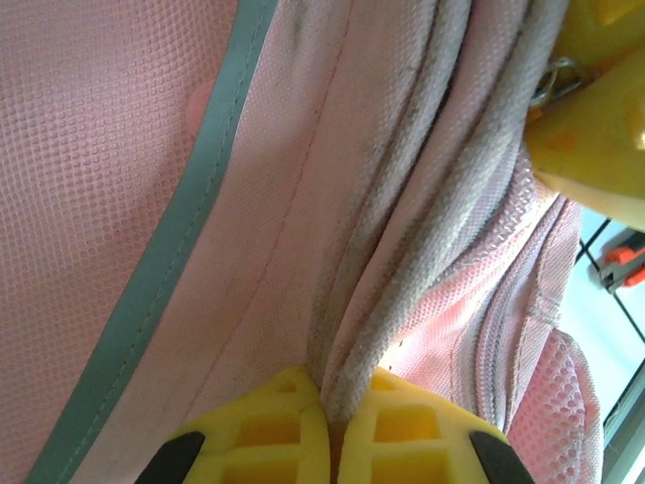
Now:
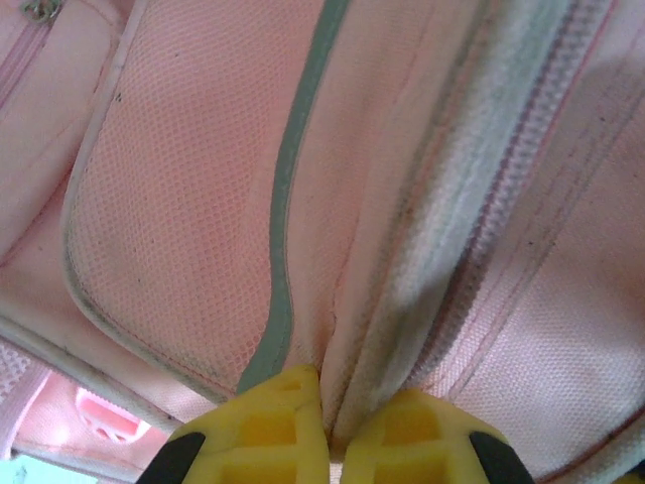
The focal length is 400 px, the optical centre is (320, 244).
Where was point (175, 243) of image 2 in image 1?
out of view
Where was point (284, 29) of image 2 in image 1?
out of view
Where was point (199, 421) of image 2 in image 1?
on the gripper
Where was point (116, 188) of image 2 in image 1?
out of view
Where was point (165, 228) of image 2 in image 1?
out of view
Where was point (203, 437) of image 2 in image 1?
on the gripper
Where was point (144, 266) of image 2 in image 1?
out of view
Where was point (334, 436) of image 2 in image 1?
on the gripper
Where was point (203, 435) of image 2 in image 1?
on the gripper
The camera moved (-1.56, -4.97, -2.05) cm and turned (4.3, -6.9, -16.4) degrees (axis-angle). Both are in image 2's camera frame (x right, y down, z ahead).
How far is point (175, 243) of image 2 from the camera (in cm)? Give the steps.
Same point in image 1: out of view, so can't triangulate
Depth by eye ≈ 10.8 cm
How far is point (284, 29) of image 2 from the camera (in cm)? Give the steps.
Same point in image 1: out of view, so can't triangulate
Depth by eye ≈ 10.8 cm
